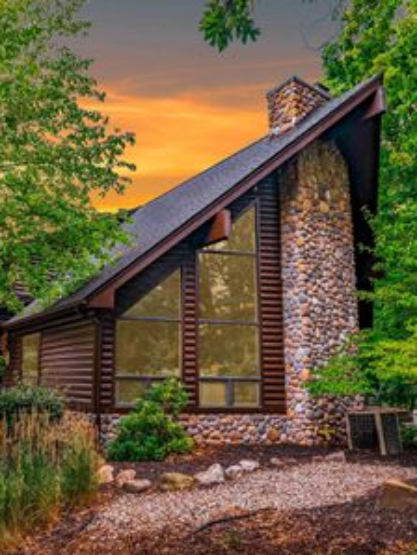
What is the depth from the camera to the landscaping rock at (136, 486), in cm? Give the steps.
Opposite edges: (122, 486), (151, 486)
Real size across the view ≈ 35.4 cm
Apparent size = 151 − 122 = 29 px
Focal length ≈ 530 px
Depth = focal length × real size / apparent size = 530 × 35.4 / 29 = 647.0 cm
